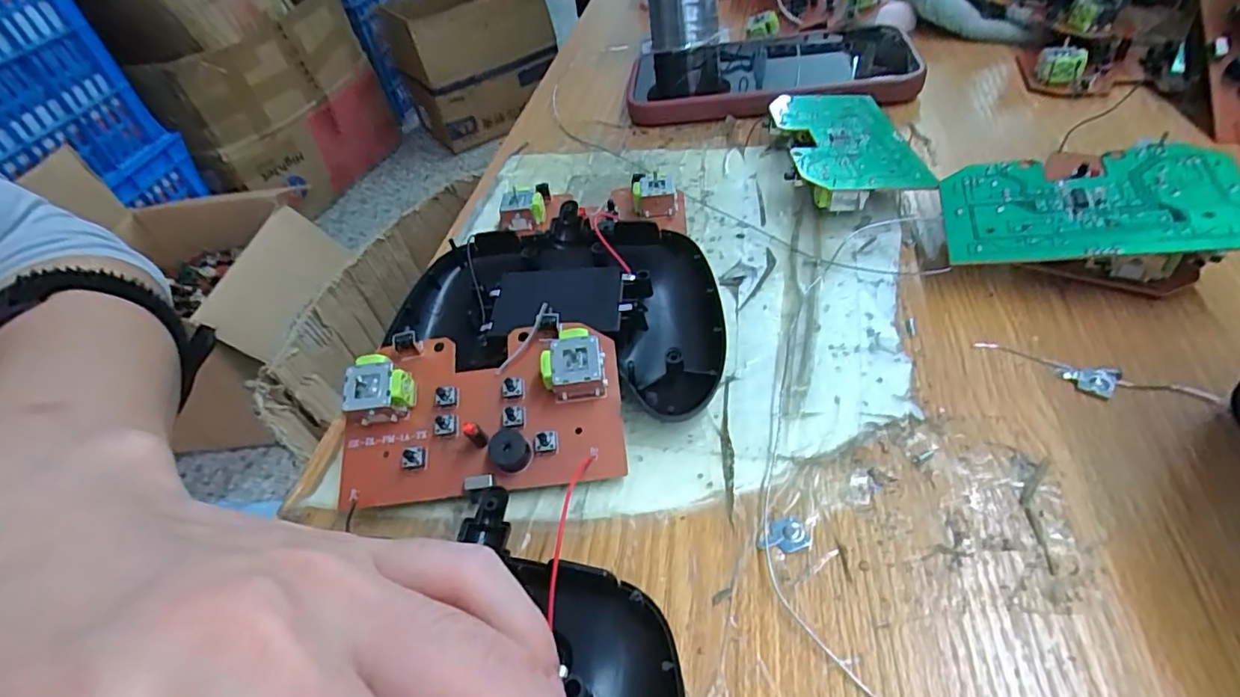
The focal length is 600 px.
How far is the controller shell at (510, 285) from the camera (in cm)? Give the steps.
Endpoints: (409, 291), (724, 368)
Real size: about 12.6 cm
Size in the image = sqrt((724 - 409)^2 + (368 - 291)^2) = 324 px
Distance = focal length * real size / size in the image = 600 * 12.6 / 324 = 23.3 cm
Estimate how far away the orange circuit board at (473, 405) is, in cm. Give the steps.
Endpoints: (345, 428), (620, 396)
Real size: about 9.1 cm
Size in the image = sqrt((620 - 345)^2 + (428 - 396)^2) = 277 px
Distance = focal length * real size / size in the image = 600 * 9.1 / 277 = 19.7 cm
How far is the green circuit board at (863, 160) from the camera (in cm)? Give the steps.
Endpoints: (769, 104), (937, 186)
Real size: about 8.9 cm
Size in the image = sqrt((937 - 769)^2 + (186 - 104)^2) = 187 px
Distance = focal length * real size / size in the image = 600 * 8.9 / 187 = 28.6 cm
